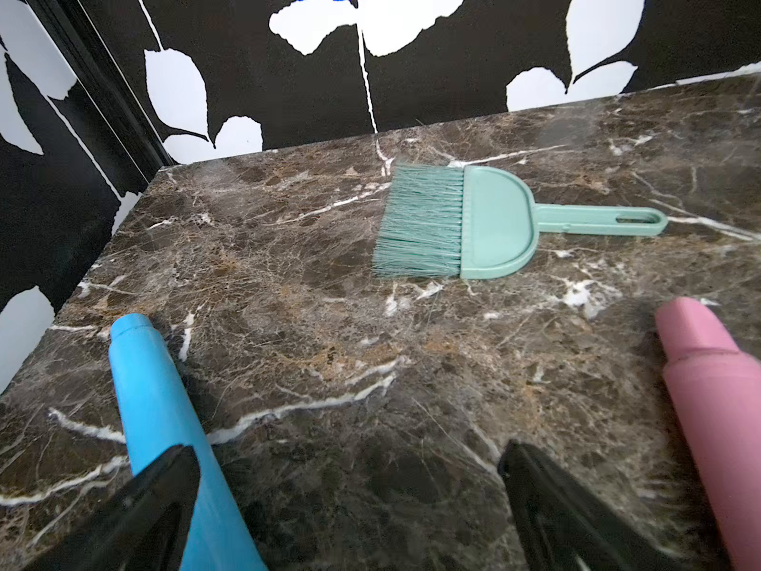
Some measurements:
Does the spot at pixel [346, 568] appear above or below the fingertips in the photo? Below
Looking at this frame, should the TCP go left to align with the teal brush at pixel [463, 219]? No
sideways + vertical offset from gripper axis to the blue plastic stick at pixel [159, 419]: 9.5 centimeters left; 4.4 centimeters down
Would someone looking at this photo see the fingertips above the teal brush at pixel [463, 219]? No
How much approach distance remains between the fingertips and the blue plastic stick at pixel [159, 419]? About 5.1 centimeters
